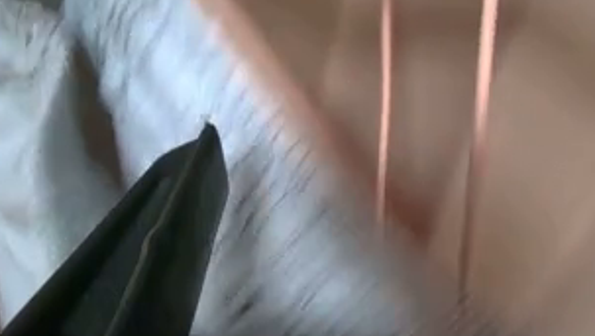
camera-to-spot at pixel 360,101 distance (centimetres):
42.1
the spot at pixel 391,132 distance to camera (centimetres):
43.7
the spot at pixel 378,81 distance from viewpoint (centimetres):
41.1
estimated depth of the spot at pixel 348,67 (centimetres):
40.2
